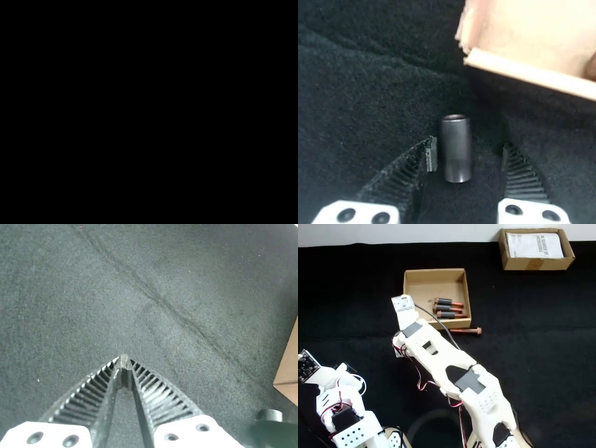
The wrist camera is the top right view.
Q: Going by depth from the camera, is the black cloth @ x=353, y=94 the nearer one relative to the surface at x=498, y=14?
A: no
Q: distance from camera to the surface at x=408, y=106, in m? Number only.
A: 0.132
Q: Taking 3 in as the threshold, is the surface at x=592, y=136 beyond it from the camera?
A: yes
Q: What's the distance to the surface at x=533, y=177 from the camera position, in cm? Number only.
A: 9.6
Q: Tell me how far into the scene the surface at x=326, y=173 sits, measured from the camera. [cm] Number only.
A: 15.1
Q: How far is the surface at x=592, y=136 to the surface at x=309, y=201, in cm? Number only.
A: 19.7
